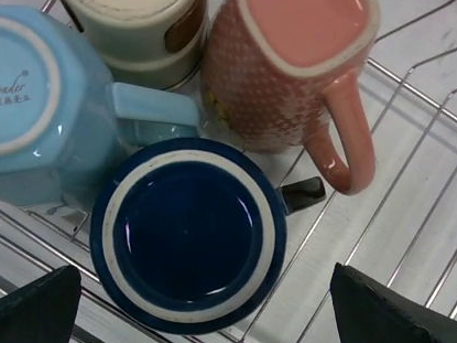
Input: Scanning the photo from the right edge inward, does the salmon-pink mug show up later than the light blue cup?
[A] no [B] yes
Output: [A] no
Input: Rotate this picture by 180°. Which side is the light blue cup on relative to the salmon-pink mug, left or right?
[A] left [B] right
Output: [B] right
